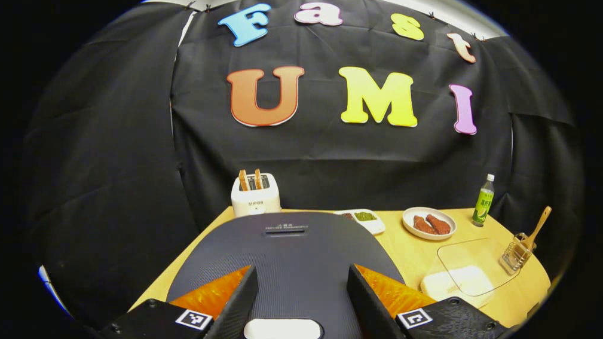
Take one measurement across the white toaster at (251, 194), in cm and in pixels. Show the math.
Real span ≈ 11.8 cm
Opposite edges: (230, 197), (278, 191)
Span in the image = sqrt((278 - 230)^2 + (197 - 191)^2) = 48 px
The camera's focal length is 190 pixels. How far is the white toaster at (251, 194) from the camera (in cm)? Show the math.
Depth = focal length * real span / span in the image = 190 * 11.8 / 48 = 46.7 cm
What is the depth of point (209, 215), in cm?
79.8
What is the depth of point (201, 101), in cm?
61.4
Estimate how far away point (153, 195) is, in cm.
59.1
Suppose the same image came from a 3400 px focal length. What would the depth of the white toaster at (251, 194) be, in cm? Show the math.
Depth = focal length * real span / span in the image = 3400 * 11.8 / 48 = 835.8 cm
